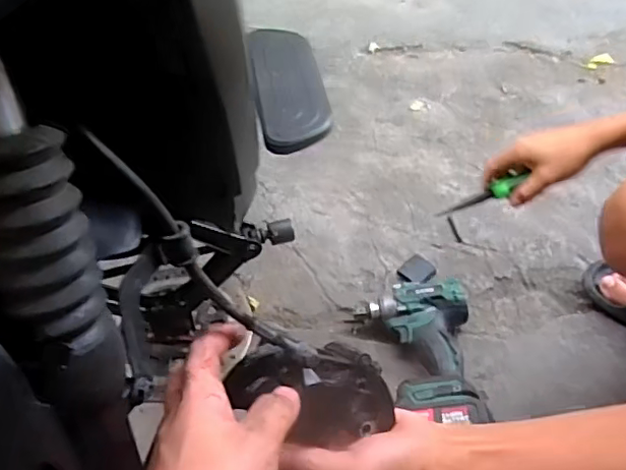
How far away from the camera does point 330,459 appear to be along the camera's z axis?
39.2 cm

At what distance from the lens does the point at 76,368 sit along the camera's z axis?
23.5 centimetres

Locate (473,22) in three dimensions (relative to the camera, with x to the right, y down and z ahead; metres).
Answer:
(0.354, -0.469, 1.292)

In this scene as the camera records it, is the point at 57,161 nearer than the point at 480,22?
Yes

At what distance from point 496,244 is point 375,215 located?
0.19 m

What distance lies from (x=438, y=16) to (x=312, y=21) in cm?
28.5

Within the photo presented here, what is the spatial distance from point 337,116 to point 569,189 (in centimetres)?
41.8

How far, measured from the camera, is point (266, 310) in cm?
81.1

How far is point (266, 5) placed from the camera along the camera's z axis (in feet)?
4.43

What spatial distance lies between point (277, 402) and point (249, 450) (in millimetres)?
39

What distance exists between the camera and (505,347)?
0.76m

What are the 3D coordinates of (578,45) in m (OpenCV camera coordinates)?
(0.568, -0.405, 1.258)

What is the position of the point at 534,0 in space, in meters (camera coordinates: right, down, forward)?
(0.512, -0.543, 1.359)

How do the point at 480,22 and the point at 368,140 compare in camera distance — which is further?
the point at 480,22

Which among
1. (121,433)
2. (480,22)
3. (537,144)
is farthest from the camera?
(480,22)

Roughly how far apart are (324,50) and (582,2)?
63.0cm

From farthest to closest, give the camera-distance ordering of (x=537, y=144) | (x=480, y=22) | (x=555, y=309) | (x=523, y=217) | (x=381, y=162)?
1. (x=480, y=22)
2. (x=381, y=162)
3. (x=523, y=217)
4. (x=555, y=309)
5. (x=537, y=144)

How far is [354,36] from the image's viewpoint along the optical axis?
1275mm

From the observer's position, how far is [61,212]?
0.716 ft

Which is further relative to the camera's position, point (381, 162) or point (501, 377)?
point (381, 162)

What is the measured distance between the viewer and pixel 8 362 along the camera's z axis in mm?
214

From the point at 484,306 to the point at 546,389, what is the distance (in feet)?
0.46

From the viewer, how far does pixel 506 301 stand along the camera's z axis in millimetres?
814
